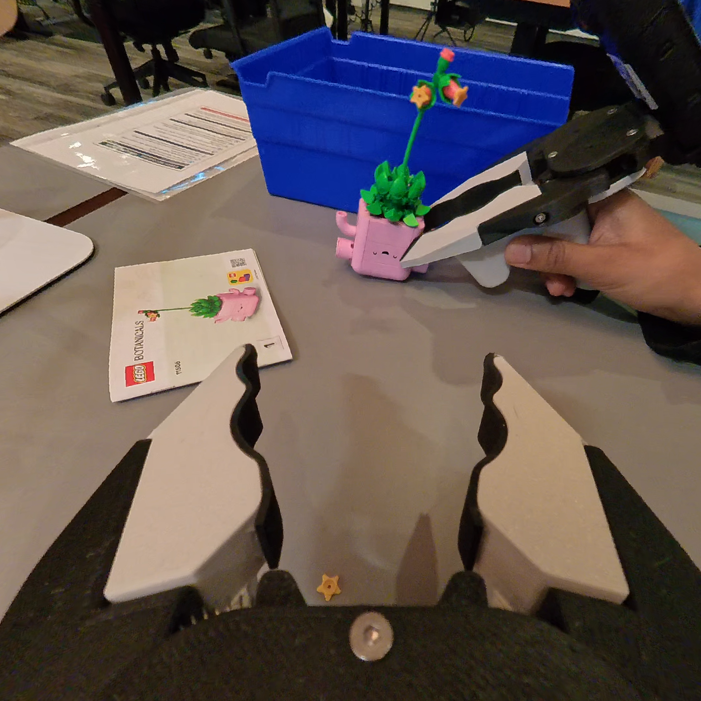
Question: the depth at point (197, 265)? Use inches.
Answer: 12

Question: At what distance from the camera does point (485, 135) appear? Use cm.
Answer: 29

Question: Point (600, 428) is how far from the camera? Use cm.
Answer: 21

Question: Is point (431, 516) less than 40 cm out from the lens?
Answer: yes

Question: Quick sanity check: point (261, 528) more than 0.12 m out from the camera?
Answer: no

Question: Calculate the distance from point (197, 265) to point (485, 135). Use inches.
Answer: 10

